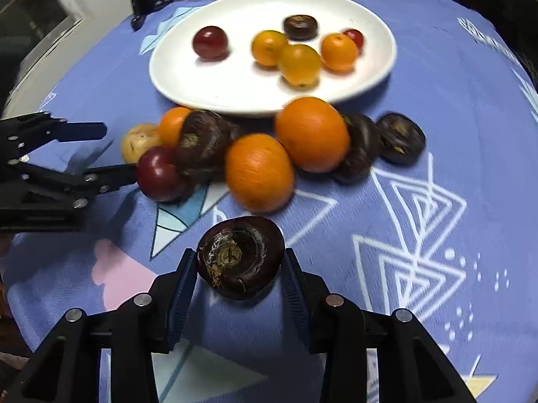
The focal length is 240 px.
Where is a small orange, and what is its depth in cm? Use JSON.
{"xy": [258, 167], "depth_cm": 12.5}
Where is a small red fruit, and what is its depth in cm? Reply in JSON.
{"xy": [211, 40], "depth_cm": 20.2}
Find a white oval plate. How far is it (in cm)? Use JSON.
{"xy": [233, 85], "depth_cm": 20.4}
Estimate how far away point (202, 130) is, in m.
0.139
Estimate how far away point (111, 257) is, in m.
0.165
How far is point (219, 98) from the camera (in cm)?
19.9
